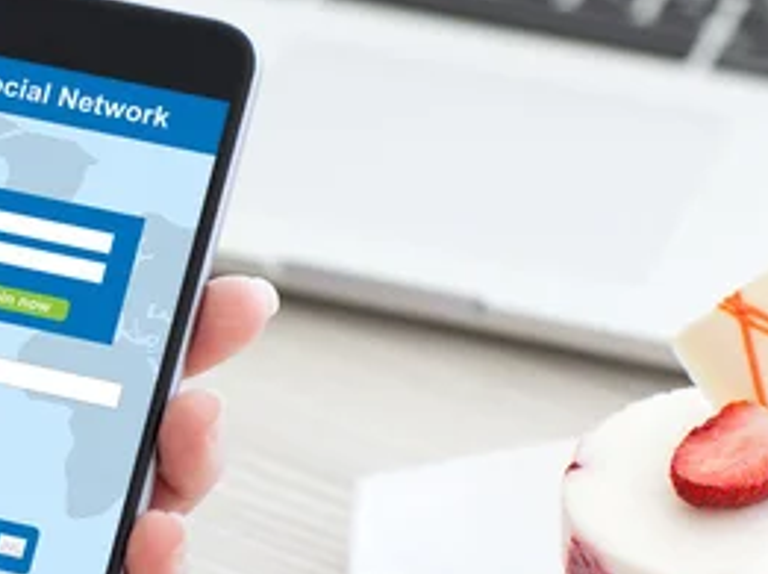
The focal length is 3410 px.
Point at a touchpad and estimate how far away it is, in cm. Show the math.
Position in the image: (478, 160)
Opposite edges: (254, 130), (690, 195)
Size in the image = sqrt((690 - 254)^2 + (195 - 130)^2) = 441 px
True size: about 10.3 cm
Depth = focal length * true size / size in the image = 3410 * 10.3 / 441 = 79.6 cm
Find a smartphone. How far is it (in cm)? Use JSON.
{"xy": [4, 331], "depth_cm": 65.7}
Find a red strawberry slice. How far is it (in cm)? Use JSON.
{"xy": [742, 457], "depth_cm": 64.7}
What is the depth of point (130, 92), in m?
0.666
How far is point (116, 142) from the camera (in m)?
0.664
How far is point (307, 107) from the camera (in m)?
0.820
